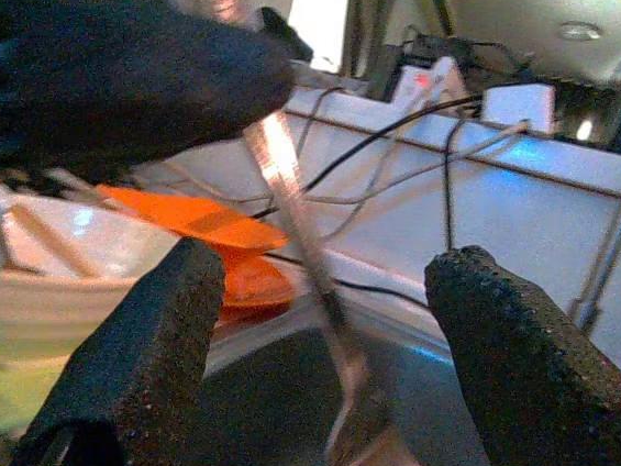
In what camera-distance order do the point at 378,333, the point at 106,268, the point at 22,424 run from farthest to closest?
1. the point at 378,333
2. the point at 106,268
3. the point at 22,424

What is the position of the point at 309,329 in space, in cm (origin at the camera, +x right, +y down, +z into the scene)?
(-0.1, 9.3, 43.1)

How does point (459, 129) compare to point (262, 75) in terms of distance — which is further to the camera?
point (459, 129)

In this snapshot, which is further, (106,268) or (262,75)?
(106,268)

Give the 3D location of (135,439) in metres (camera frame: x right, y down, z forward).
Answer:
(-0.023, 0.027, 0.058)

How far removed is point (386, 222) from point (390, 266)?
56 mm

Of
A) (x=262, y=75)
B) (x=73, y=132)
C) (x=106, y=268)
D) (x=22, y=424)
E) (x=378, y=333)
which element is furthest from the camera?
(x=378, y=333)

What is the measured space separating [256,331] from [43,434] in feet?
1.087

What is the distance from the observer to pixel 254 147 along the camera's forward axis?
0.346 feet

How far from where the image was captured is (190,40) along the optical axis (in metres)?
0.084

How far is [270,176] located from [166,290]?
0.045m

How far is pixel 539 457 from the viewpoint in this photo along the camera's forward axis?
0.066 m

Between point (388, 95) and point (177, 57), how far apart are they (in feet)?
1.811

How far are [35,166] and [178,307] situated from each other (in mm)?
37

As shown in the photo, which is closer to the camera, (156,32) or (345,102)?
(156,32)

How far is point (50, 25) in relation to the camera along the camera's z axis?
7.0cm

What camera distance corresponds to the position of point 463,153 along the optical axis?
45.1cm

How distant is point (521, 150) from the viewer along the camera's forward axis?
1.540 ft

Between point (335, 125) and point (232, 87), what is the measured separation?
0.498m

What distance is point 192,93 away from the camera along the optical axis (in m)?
0.083

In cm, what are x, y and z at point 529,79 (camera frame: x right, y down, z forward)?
(22.5, -15.8, 45.7)

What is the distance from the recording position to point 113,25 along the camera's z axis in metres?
0.075

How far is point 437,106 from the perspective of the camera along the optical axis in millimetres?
510
